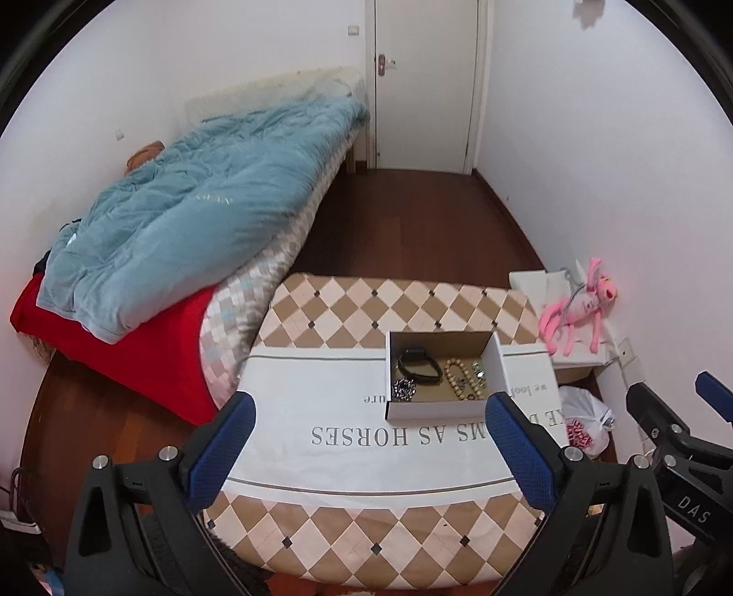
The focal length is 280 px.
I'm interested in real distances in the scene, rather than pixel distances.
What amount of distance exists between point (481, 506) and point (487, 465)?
66 millimetres

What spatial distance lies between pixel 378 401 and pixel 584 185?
1.15 metres

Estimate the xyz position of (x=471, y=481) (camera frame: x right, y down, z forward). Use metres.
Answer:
(0.151, 0.260, 0.321)

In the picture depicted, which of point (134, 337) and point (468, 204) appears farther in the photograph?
point (468, 204)

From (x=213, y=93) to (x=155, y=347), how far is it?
2.38m

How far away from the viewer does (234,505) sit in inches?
11.42

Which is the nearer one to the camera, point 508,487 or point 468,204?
point 508,487

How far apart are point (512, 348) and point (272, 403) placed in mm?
443

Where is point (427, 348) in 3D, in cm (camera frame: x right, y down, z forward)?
(10.1, 8.3, 45.3)

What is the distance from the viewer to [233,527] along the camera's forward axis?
0.868ft

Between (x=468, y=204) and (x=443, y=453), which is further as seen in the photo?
(x=468, y=204)

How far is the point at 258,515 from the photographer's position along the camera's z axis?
28.4cm

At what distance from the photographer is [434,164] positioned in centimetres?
223.9

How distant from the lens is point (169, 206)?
2.452ft

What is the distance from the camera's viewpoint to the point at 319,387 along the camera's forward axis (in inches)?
17.22

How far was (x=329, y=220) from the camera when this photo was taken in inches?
65.71

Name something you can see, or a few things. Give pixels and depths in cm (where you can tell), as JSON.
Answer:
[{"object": "pink plush toy", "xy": [577, 308], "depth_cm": 78.6}, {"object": "silver chain bracelet", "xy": [403, 390]}, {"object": "black band-like bracelet", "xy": [417, 364]}, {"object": "light-blue quilt", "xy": [183, 215], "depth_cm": 50.8}]

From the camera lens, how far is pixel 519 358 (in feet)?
1.52
